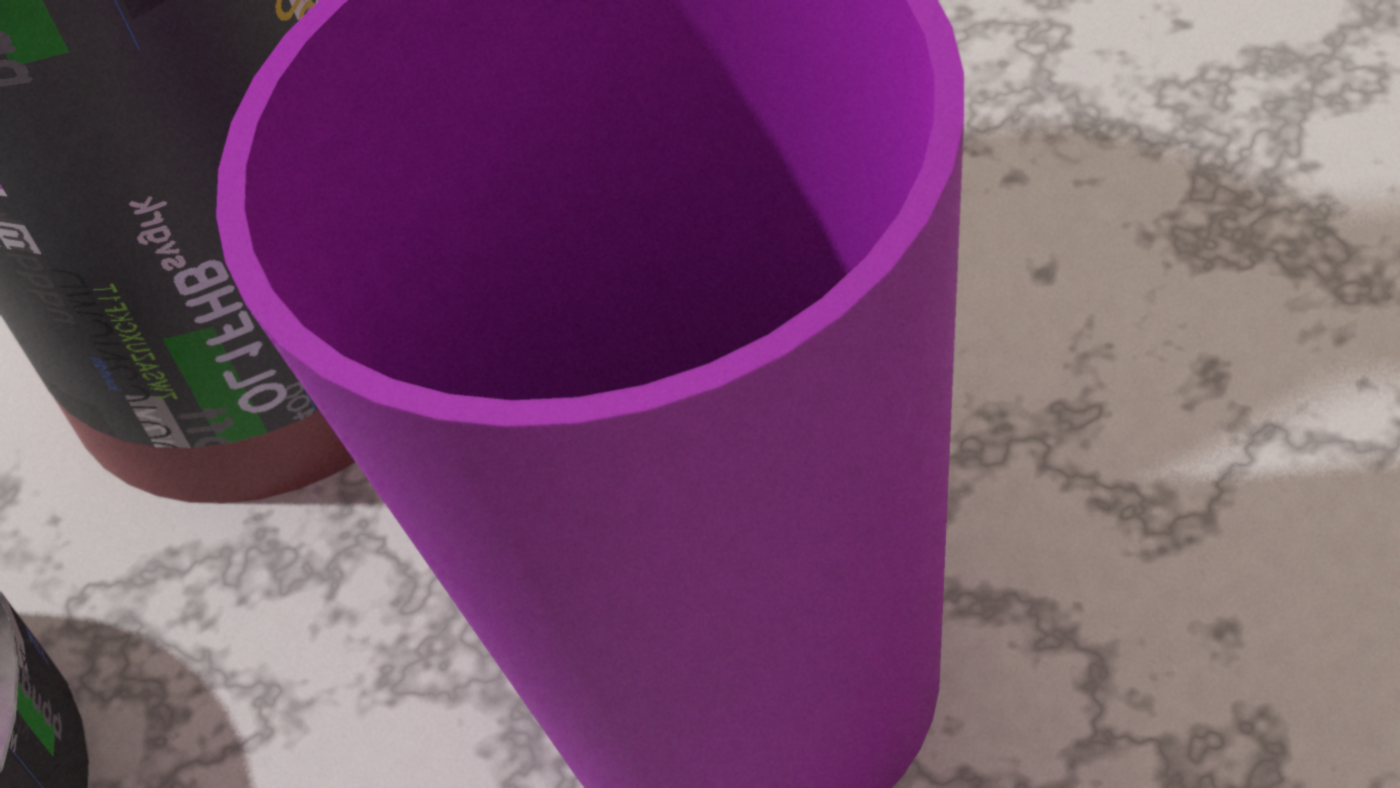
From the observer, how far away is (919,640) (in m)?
0.28

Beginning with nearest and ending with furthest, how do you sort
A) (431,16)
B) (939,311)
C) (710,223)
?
(939,311) → (431,16) → (710,223)

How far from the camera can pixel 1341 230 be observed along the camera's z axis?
1.159ft

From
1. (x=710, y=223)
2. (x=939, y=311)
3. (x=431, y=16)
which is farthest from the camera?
(x=710, y=223)

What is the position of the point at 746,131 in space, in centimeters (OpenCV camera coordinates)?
(0.6, -3.2, 27.8)

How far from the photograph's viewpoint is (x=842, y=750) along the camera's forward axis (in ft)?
0.94

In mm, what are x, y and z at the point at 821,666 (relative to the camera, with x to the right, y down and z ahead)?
(14, 32, 265)

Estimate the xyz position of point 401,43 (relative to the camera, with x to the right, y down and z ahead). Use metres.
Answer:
(-0.034, -0.040, 0.260)

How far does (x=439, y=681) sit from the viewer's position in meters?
0.33

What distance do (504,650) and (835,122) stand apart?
0.240 feet

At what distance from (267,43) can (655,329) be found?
0.06 metres

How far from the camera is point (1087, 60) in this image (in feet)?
1.26

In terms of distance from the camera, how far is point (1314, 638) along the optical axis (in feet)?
1.02

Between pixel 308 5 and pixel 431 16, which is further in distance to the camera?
pixel 308 5

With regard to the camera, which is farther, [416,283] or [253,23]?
[253,23]

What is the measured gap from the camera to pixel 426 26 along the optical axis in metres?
0.26

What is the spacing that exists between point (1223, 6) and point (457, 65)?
171mm

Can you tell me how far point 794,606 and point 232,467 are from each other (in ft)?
0.42

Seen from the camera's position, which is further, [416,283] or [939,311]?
[416,283]

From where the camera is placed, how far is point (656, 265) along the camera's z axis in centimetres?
29.7

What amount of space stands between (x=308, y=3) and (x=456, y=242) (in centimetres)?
5.0

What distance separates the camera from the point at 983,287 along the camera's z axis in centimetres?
35.8
